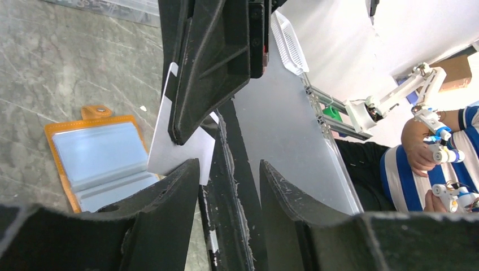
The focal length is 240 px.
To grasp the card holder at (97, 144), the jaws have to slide left.
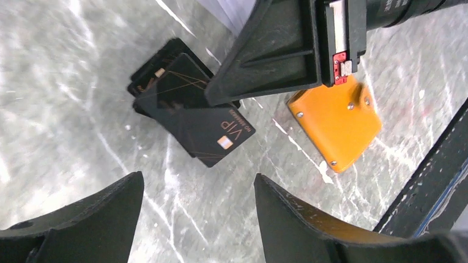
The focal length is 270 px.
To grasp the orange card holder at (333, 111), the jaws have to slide right.
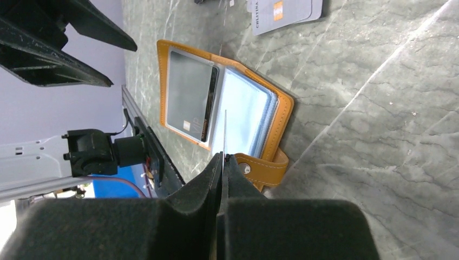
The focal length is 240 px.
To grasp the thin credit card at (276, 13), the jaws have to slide right.
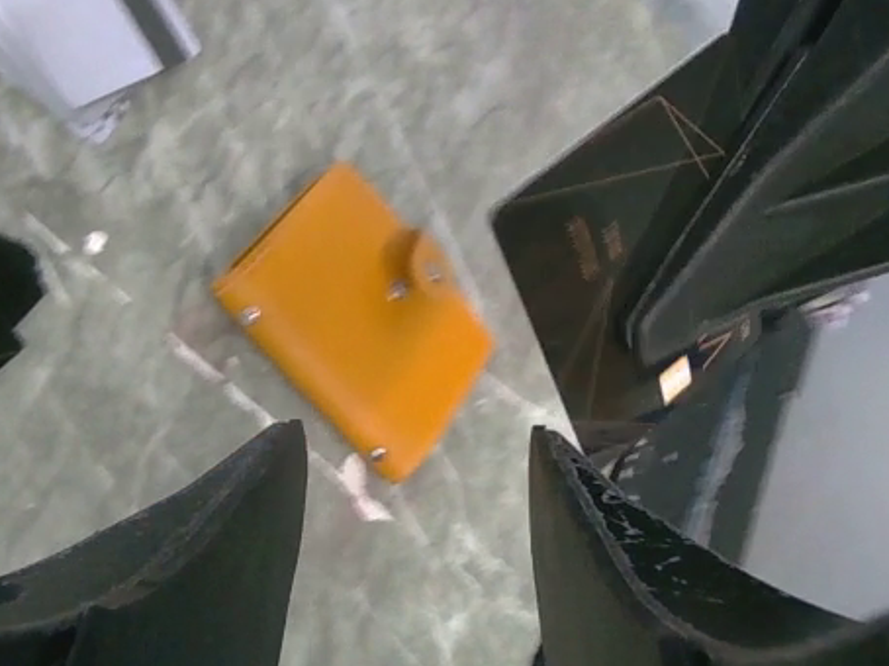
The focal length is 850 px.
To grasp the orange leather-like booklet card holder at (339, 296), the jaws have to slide left.
